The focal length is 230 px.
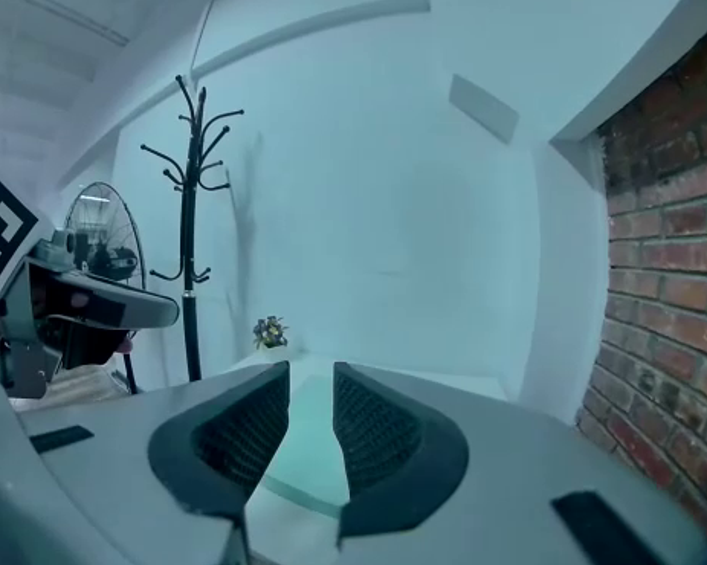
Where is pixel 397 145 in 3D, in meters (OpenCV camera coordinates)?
(0.157, -0.439, 0.678)

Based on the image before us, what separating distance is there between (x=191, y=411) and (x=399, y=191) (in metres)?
0.743

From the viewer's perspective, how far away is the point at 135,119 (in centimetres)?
100.4

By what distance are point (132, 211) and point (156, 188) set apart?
33.3cm

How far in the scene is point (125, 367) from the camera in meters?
0.826

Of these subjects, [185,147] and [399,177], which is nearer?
[399,177]

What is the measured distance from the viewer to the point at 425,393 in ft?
0.282

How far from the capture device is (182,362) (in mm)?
1021

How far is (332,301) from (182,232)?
22.42 inches

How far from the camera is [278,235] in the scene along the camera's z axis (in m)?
0.805

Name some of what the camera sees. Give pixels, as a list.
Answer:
- folder (307, 457)

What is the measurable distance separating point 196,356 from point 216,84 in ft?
4.374

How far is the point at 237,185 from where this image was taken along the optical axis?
828 millimetres

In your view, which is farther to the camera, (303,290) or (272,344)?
(303,290)

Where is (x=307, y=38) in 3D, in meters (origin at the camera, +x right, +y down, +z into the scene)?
(-0.157, -1.078, 0.683)

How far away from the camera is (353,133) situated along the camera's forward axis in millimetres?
703

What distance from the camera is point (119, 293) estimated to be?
11.2 centimetres

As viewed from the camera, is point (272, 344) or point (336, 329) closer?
point (272, 344)
